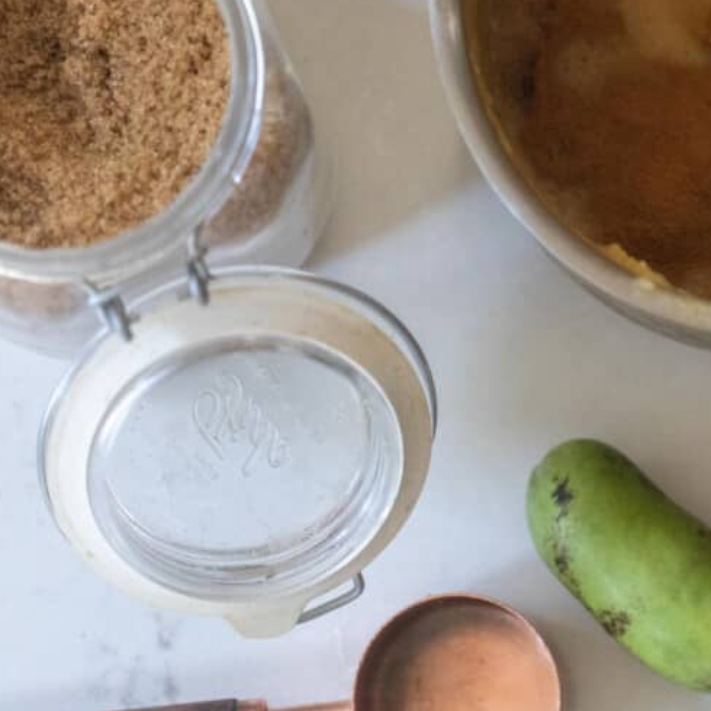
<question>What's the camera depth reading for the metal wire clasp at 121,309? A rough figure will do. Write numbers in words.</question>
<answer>fifty-six centimetres</answer>
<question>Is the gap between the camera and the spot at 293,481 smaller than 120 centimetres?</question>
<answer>yes</answer>
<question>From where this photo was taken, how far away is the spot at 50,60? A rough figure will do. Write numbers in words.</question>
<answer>fifty-eight centimetres</answer>
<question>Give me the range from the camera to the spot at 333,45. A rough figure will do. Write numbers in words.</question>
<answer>sixty-five centimetres</answer>
